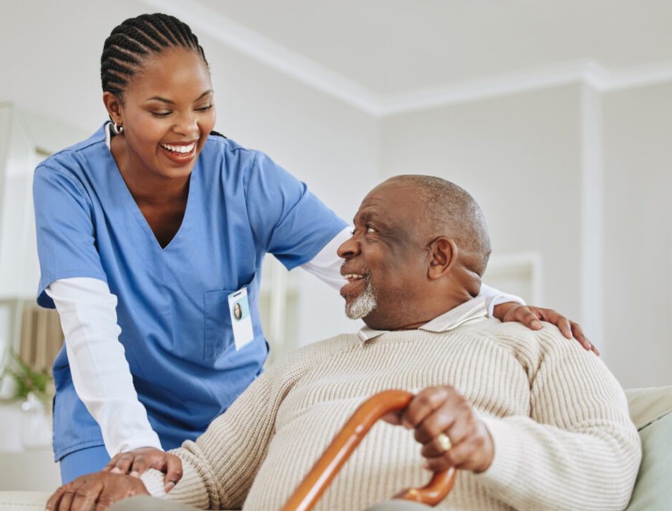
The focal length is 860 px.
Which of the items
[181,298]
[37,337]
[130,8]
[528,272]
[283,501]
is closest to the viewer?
[283,501]

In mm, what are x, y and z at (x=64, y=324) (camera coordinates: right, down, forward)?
(-472, 120, 1502)

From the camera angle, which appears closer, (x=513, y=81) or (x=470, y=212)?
(x=470, y=212)

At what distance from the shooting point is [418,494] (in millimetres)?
881

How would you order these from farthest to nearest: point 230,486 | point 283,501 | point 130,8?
point 130,8 → point 230,486 → point 283,501

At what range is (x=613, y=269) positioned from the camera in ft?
16.6

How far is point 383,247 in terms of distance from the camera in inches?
59.2

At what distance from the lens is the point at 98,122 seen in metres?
3.83

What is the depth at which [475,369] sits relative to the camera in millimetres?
1246

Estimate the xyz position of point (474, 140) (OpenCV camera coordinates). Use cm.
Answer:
(88, -73, 549)

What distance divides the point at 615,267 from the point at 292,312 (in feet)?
6.28

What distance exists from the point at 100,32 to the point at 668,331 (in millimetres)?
3377

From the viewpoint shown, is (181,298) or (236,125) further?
(236,125)

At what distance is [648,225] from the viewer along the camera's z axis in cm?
496

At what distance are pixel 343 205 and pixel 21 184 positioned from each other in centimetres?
243

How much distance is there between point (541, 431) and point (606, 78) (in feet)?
15.0

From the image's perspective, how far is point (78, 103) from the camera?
3.74 meters

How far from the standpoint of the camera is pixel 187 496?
1352 millimetres

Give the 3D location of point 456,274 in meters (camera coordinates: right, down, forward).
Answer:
(0.21, 0.03, 1.49)

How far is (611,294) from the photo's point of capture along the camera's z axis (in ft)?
16.6

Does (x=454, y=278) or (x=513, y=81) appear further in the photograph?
(x=513, y=81)

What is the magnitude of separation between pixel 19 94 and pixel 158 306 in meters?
2.15

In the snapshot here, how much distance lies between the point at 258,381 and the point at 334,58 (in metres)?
3.87
